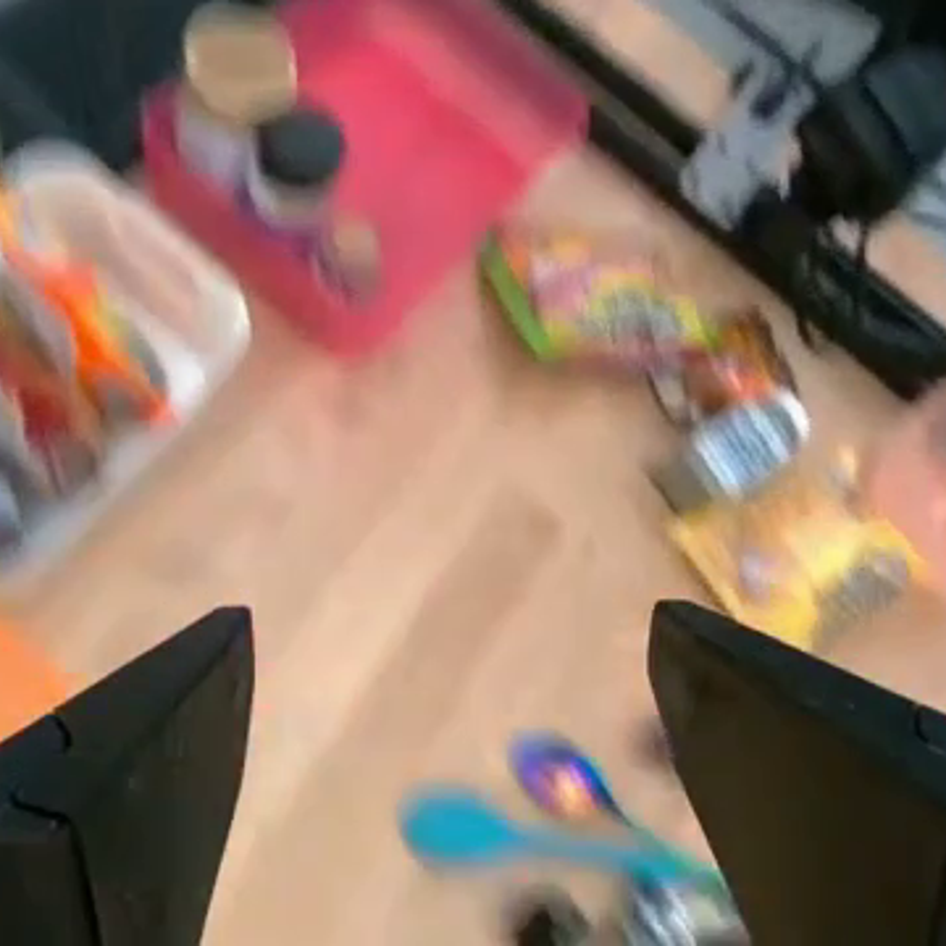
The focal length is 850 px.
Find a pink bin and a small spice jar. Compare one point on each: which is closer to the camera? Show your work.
Pink bin: pixel (455, 106), depth ≈ 62.7 cm
Small spice jar: pixel (240, 56), depth ≈ 44.1 cm
Compare the depths: 44.1 < 62.7
Closer: small spice jar
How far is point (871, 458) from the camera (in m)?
0.600
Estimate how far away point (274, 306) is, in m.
0.524
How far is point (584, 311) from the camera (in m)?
0.538
